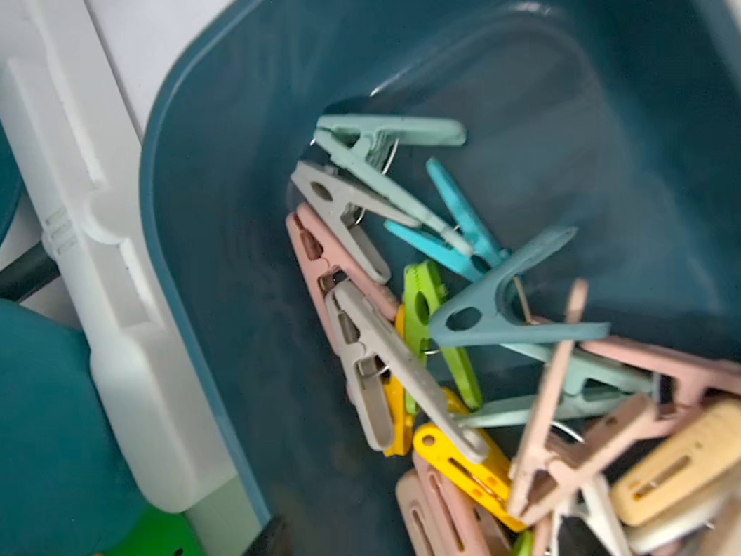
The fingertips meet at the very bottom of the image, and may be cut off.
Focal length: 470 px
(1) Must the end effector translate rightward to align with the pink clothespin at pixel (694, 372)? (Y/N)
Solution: Y.
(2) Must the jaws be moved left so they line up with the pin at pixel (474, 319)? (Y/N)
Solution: N.
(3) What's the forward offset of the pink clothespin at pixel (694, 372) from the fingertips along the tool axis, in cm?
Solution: About 5.6 cm.
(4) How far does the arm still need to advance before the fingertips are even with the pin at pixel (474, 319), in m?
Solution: Still 0.076 m.
